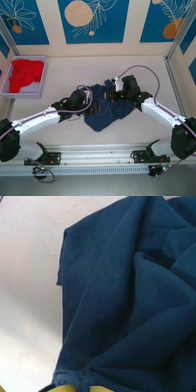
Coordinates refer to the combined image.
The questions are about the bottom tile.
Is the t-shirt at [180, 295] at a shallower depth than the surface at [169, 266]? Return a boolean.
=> true
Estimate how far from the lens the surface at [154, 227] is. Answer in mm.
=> about 260 mm
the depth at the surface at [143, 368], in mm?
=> about 224 mm
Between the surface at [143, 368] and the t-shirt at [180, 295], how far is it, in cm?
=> about 6.7 cm
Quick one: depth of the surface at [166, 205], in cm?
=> about 25.6 cm
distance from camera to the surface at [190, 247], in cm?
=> about 22.2 cm
